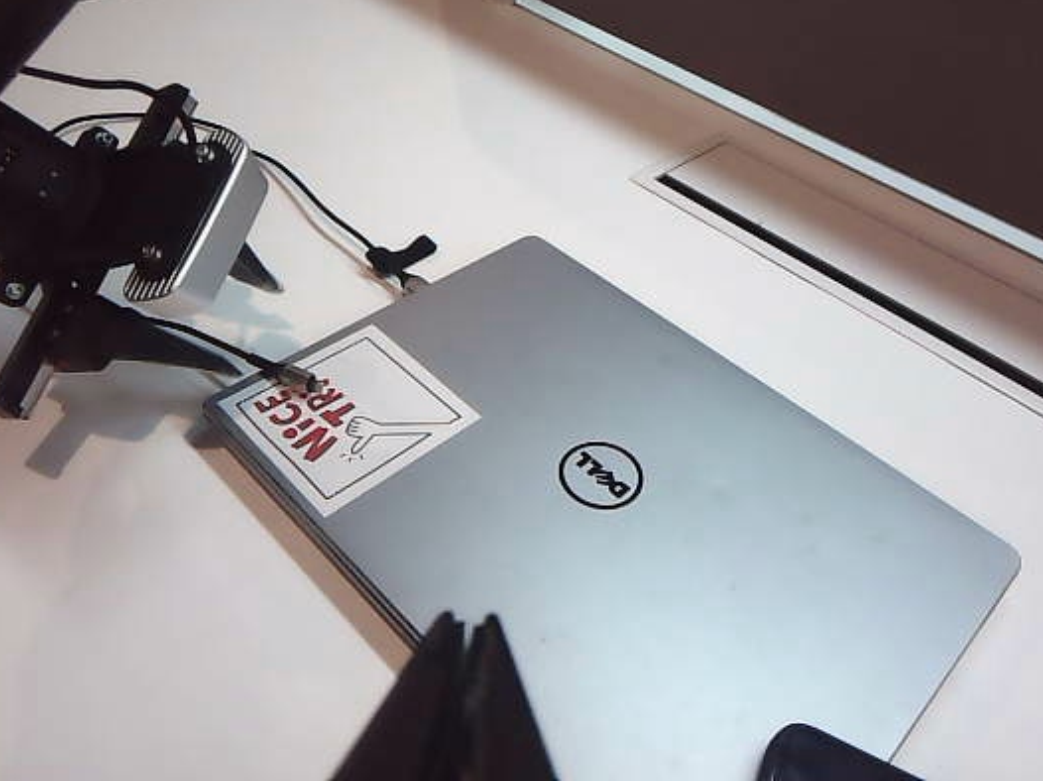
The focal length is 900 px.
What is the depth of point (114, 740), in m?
0.331
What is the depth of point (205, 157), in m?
0.353
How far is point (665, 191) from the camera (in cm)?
66.7
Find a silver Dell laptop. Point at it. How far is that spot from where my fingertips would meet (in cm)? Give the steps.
Where the fingertips would meet: pixel (472, 653), depth: about 9.6 cm
Silver Dell laptop: pixel (625, 502), depth: about 41.5 cm
Ahead = object depth - fingertip depth = 41.5 - 9.6 = 31.9 cm
Right of the fingertips: about 4.1 cm
Down from the fingertips: about 5.5 cm
Distance = sqrt(ahead^2 + right^2 + down^2) = sqrt(31.9^2 + 4.1^2 + 5.5^2) = 32.6 cm
